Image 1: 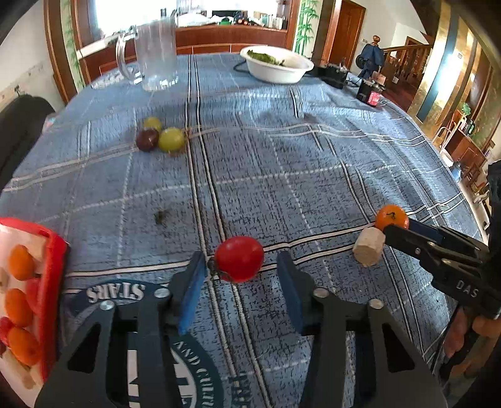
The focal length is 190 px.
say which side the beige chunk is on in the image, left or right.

Right

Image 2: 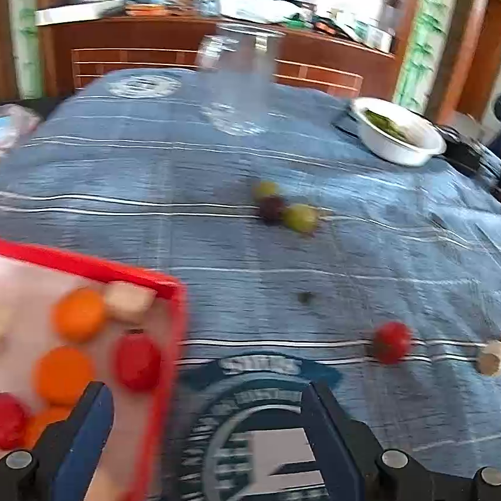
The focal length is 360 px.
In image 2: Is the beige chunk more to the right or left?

Left

